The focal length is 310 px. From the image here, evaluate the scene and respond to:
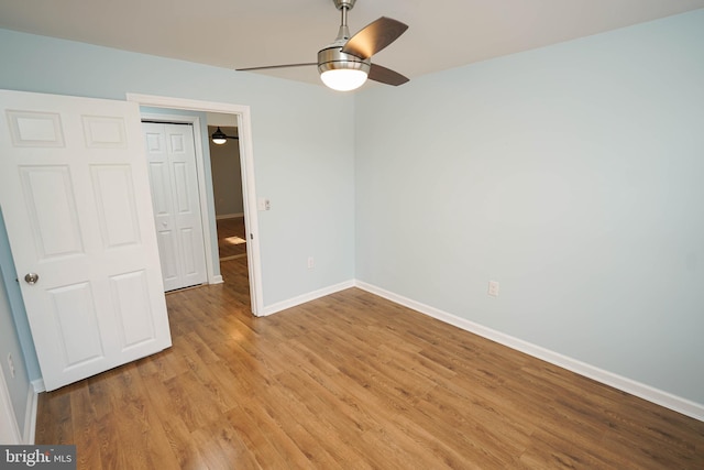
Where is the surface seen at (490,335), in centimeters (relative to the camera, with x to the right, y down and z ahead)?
(129, 93, 293)

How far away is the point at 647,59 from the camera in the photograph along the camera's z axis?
193 centimetres

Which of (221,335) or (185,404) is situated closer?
(185,404)

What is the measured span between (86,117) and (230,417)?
2232mm

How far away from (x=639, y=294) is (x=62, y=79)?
4.18 m

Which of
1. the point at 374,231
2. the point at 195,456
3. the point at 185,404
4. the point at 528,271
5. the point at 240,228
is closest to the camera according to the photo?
the point at 195,456

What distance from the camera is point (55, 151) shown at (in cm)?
206

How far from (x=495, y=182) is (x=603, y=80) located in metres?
0.94

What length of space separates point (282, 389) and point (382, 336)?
1080 millimetres

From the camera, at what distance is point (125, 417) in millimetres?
2012

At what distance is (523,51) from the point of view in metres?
2.38

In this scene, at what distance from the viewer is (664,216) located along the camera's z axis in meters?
1.98

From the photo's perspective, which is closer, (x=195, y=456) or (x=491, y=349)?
(x=195, y=456)

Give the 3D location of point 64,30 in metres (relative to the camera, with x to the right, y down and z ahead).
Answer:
(-1.80, -1.28, 1.96)

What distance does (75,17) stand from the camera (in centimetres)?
179

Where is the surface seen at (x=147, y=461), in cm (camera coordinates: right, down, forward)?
(-111, 123, 171)

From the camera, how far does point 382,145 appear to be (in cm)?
357

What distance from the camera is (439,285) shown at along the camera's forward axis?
328 cm

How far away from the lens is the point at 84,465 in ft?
5.50

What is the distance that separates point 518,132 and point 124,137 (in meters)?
3.01

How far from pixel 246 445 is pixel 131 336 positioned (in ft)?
4.72

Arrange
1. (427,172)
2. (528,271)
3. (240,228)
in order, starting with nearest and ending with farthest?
(528,271) → (427,172) → (240,228)
